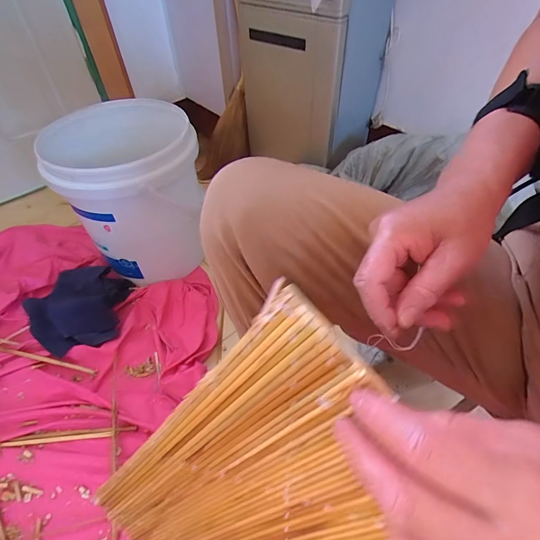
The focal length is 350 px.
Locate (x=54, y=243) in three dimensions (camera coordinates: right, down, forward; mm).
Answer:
(-554, -69, 890)

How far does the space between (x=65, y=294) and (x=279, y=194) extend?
0.66m

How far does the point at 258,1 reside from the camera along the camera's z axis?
2.444 feet

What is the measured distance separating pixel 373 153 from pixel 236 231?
0.69m

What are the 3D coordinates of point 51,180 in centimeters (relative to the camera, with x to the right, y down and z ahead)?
(-38.3, -15.7, 60.7)

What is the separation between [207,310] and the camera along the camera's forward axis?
2.427 ft

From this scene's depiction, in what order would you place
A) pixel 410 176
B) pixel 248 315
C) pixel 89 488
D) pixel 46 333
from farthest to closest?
1. pixel 410 176
2. pixel 46 333
3. pixel 89 488
4. pixel 248 315

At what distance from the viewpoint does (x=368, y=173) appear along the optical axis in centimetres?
88.2

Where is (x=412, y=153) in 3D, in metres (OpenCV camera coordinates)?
(0.323, -0.265, 0.785)

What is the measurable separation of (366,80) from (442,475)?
1.01 m

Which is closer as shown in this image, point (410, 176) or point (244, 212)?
point (244, 212)

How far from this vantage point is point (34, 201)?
1.05 meters

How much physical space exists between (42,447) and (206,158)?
81.0 centimetres

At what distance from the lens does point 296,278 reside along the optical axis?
0.30 meters

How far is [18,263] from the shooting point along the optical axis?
841 millimetres

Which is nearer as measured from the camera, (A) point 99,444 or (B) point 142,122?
(A) point 99,444

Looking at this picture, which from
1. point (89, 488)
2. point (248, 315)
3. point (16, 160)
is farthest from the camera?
point (16, 160)

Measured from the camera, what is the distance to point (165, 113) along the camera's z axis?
741 millimetres

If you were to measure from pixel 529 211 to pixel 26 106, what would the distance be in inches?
46.92

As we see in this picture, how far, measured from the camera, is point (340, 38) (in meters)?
0.75

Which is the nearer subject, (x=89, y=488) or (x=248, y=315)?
(x=248, y=315)

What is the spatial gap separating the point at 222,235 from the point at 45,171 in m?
0.49

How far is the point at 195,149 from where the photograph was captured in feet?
2.15
